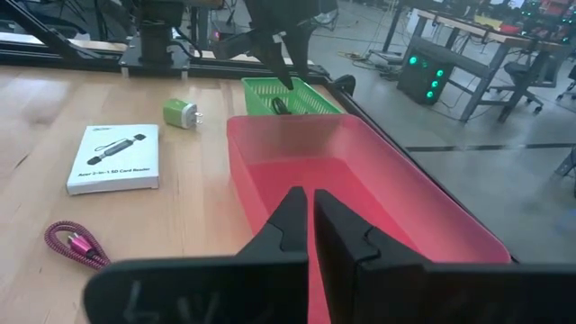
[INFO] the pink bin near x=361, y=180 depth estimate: 397 mm
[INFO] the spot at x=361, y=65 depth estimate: 3959 mm
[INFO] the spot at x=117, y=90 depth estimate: 496 mm
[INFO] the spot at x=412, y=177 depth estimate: 329 mm
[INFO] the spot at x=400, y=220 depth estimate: 340 mm
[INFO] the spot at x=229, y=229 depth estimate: 292 mm
